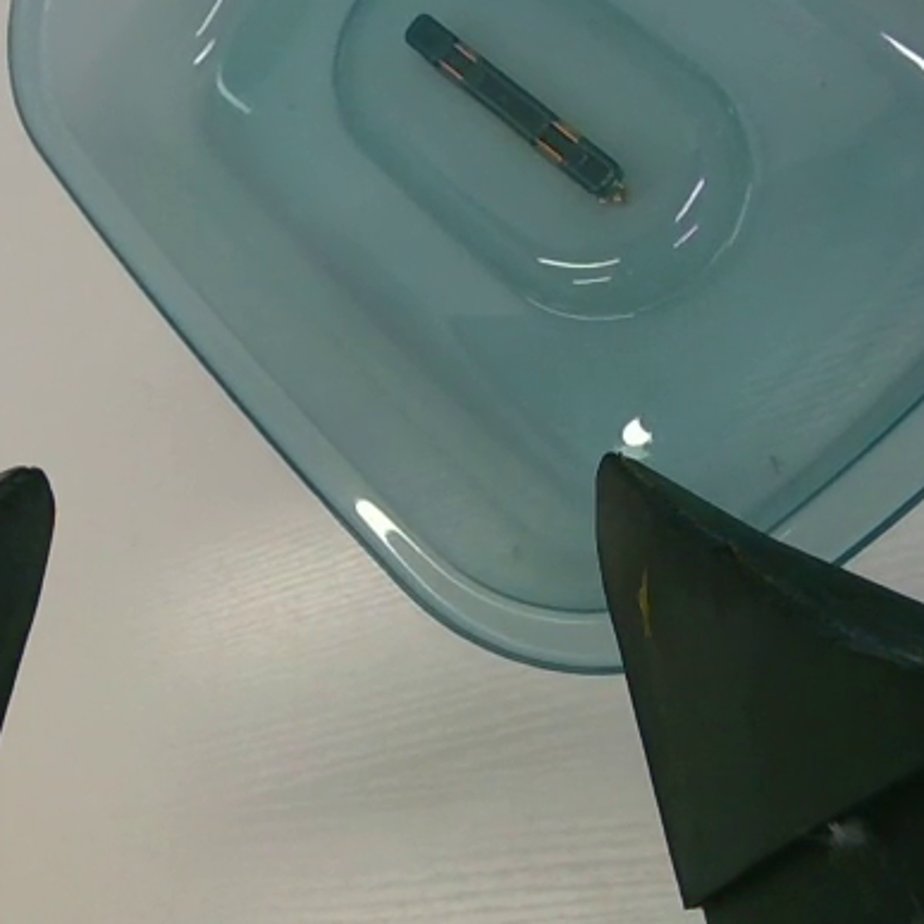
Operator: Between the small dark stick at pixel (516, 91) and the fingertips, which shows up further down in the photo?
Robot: The fingertips are further down in the photo.
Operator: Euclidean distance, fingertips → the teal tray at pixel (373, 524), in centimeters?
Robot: The fingertips are 13 cm from the teal tray at pixel (373, 524).
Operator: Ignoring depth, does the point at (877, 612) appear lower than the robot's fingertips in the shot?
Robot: Yes.
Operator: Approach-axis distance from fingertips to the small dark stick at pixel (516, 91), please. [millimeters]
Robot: 223 mm ahead.
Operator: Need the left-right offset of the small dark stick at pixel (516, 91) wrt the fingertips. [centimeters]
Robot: It's 7 cm to the right.
